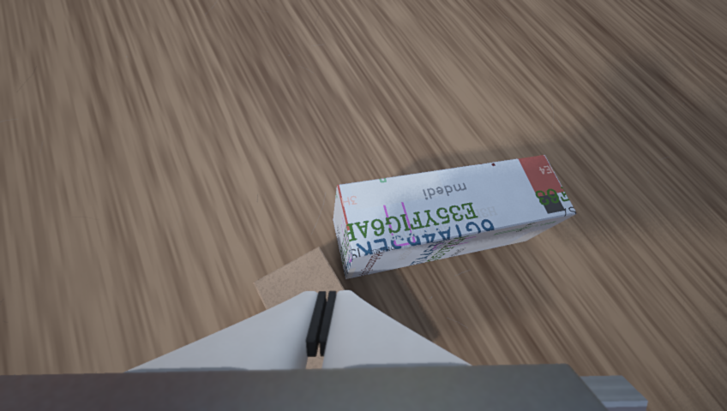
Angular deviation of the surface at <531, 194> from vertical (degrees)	90
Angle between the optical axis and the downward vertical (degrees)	26
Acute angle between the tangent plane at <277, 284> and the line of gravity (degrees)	90
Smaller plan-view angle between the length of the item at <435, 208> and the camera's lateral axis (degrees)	13
